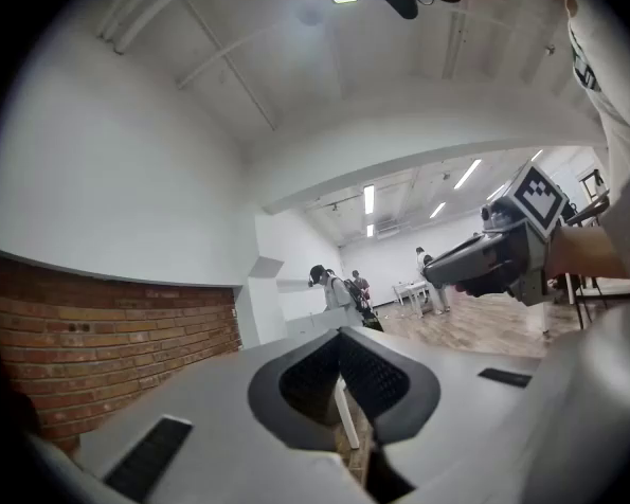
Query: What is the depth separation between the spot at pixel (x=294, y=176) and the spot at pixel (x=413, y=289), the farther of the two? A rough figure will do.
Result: 2.3 m.
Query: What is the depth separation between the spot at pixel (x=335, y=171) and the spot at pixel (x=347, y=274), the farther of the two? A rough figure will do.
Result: 4.0 m.
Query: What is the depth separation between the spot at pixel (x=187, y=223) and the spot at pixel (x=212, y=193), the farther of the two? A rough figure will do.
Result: 0.3 m.
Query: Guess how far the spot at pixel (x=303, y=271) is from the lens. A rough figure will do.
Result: 2.5 m.
